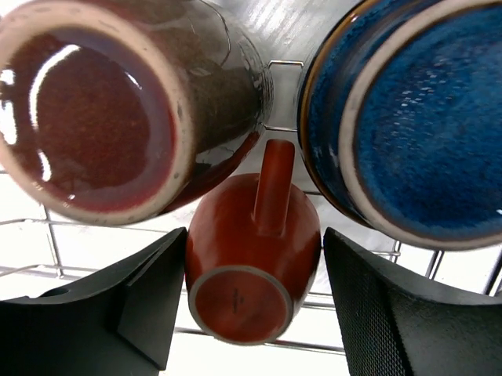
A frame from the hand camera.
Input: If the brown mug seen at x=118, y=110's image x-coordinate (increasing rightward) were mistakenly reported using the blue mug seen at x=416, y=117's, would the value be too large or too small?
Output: Too large.
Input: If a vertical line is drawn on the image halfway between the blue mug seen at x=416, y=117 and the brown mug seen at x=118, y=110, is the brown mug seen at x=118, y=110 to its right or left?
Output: Left.
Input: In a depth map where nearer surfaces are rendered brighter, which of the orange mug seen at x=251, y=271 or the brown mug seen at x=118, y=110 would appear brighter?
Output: The brown mug.
